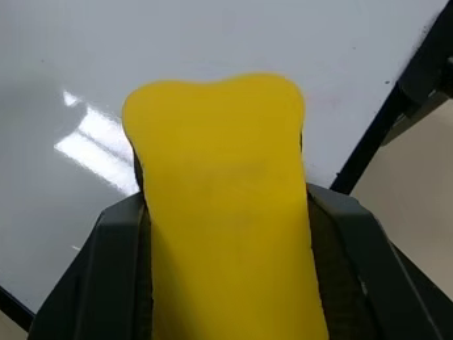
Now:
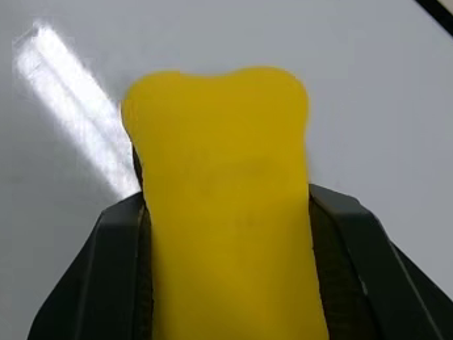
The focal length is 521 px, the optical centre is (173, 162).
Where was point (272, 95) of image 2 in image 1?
moved
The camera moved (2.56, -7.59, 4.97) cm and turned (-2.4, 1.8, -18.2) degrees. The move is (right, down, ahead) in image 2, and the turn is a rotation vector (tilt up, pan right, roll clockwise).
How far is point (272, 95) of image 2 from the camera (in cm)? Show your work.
Same point in image 1: it moved, so can't triangulate
Estimated depth ≈ 9.9 cm
